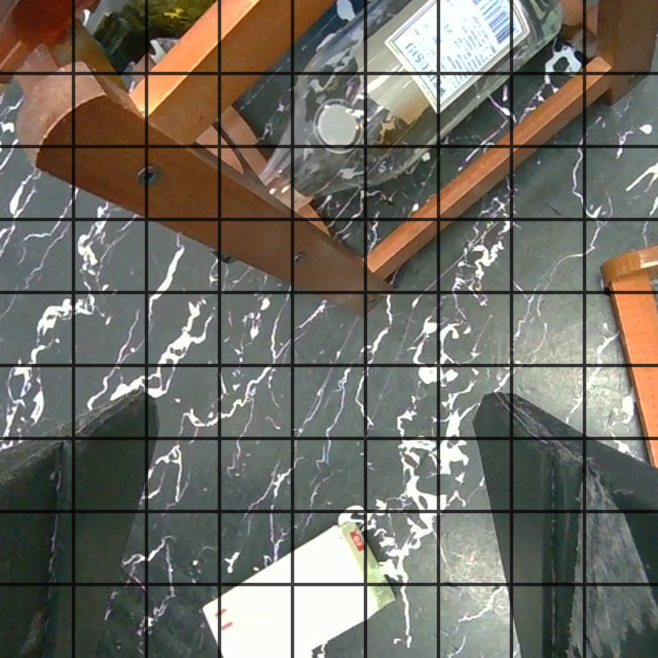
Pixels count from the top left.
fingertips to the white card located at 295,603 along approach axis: 2.5 cm.
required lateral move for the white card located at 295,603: Left.
